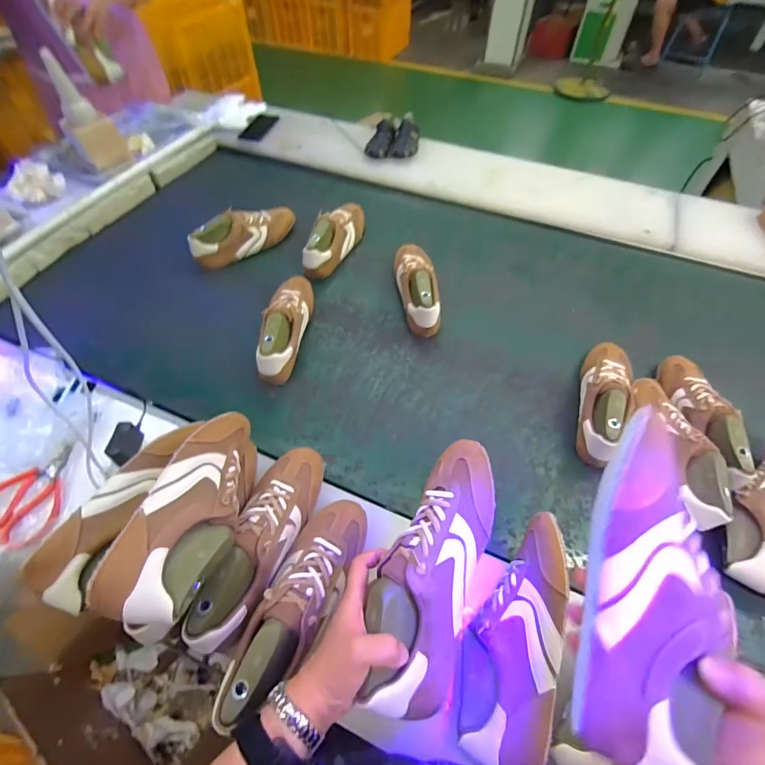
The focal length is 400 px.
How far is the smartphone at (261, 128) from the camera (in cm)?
128.0
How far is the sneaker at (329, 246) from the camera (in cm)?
96.4
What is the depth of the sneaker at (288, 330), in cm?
79.9
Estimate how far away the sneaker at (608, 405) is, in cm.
72.0
